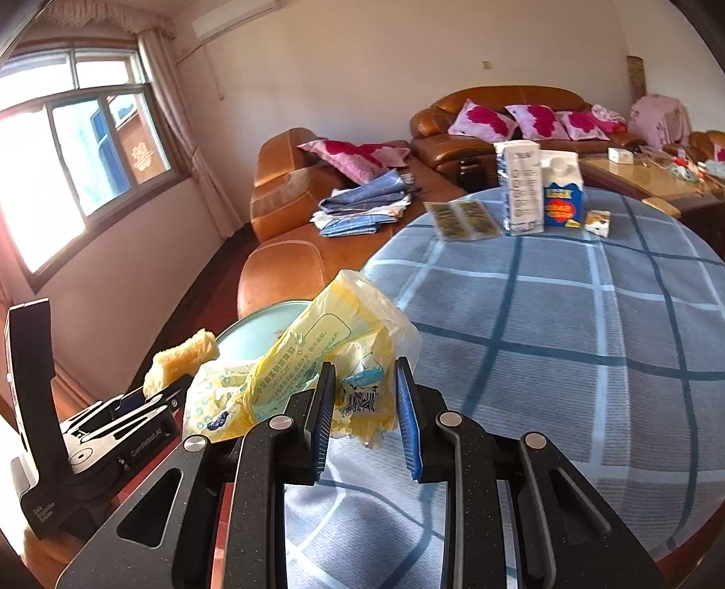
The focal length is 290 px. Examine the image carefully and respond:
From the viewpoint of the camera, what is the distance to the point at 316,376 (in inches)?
4.58

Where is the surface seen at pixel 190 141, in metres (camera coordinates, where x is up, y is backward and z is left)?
(1.367, -1.939, 1.521)

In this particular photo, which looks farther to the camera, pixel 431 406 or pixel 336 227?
pixel 336 227

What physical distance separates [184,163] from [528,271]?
2.727m

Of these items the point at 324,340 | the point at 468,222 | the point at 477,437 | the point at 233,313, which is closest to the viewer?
the point at 477,437

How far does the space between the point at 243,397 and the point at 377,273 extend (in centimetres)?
26.5

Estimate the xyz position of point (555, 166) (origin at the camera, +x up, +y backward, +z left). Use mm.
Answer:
(179, -302, -268)

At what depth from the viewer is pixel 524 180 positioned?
30.8cm

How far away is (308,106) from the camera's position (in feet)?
7.094

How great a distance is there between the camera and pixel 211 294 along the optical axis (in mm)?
1955

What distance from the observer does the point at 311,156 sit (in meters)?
1.462

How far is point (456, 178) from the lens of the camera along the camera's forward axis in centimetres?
168.5

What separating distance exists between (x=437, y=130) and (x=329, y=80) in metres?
1.074

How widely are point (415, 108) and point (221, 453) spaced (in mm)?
2824

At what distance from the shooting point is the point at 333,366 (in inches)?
4.19

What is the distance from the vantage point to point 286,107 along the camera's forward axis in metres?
2.144

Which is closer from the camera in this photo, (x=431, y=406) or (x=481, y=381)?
(x=431, y=406)

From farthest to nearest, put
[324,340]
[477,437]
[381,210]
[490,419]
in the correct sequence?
1. [381,210]
2. [490,419]
3. [324,340]
4. [477,437]

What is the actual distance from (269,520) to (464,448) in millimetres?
48

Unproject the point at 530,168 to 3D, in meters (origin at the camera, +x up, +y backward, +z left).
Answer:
(0.163, -0.297, -0.217)

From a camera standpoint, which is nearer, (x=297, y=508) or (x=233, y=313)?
(x=297, y=508)

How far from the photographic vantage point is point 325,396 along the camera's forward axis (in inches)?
3.52

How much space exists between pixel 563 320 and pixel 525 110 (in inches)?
97.61
